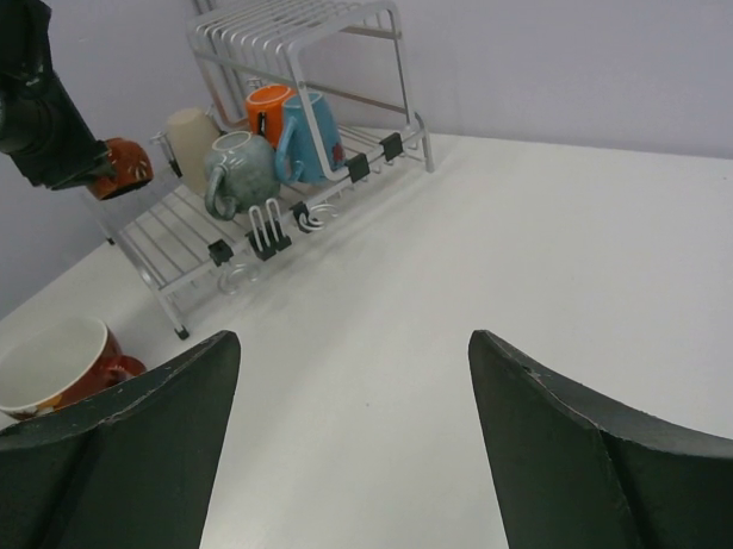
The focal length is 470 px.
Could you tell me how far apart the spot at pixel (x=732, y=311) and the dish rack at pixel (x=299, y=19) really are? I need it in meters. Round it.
0.55 m.

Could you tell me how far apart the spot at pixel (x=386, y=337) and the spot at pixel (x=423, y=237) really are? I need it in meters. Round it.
0.16 m.

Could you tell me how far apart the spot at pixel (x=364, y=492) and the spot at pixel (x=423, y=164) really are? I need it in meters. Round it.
0.50 m.

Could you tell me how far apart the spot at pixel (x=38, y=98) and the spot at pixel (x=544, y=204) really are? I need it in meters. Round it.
0.54 m.

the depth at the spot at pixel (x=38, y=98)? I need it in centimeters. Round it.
38 cm.

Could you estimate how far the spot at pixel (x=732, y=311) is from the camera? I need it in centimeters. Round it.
42 cm.

